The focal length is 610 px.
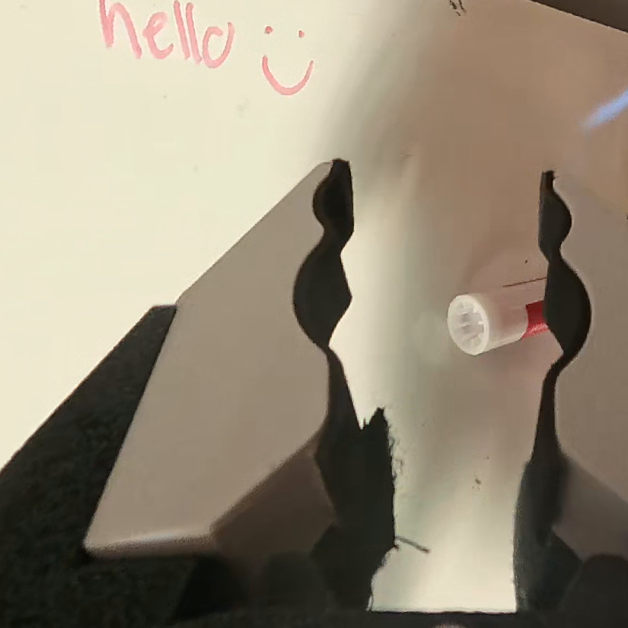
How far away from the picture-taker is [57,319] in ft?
0.489

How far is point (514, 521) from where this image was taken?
187 mm

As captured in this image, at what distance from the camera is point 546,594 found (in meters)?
0.181

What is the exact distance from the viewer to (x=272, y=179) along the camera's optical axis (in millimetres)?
178

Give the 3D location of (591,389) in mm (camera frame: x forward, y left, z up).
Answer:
(75, -36, -10)

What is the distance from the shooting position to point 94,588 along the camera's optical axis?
6.8cm

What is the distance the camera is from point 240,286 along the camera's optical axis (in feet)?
0.333

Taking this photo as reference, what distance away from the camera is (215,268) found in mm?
105

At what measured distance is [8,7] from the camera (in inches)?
6.26

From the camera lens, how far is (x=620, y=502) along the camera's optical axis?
0.063 m
